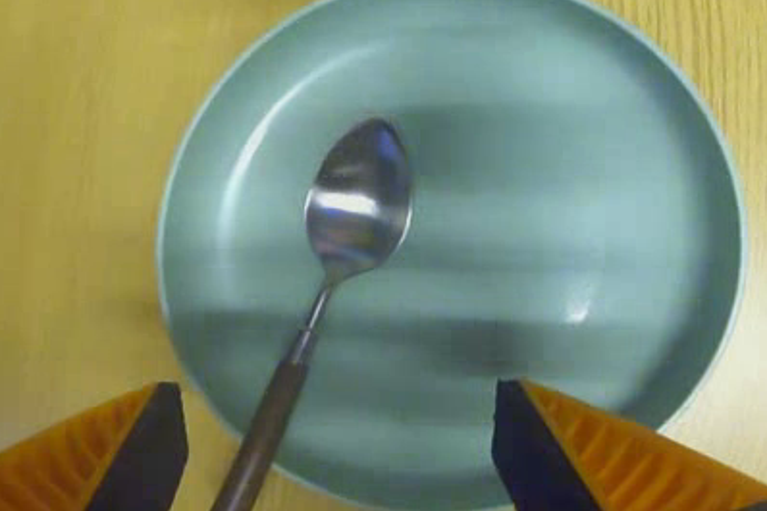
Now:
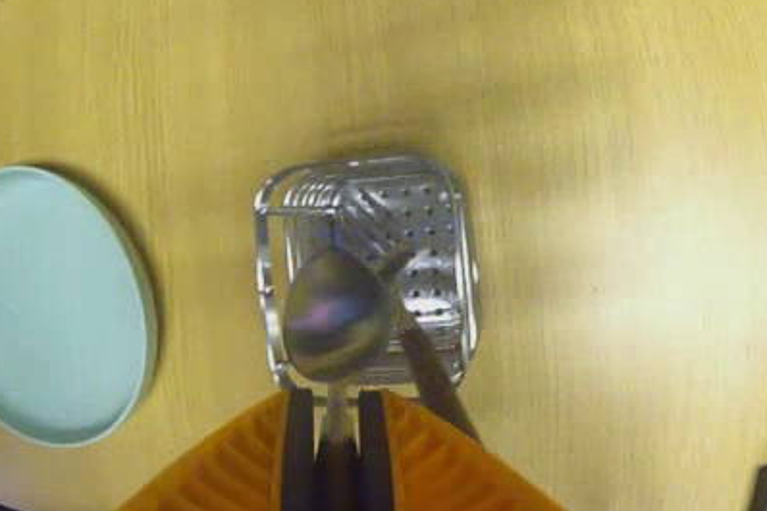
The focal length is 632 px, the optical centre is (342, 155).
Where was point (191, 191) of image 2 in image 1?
out of view
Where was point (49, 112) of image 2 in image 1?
out of view
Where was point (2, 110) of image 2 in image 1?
out of view
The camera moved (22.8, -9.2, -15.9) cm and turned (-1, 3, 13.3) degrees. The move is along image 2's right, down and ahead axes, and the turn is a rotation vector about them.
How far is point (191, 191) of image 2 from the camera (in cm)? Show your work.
Match in image 1: out of view, so can't triangulate
Depth ≈ 36.2 cm
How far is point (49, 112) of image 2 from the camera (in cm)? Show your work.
Match in image 1: out of view, so can't triangulate
Depth ≈ 40.6 cm
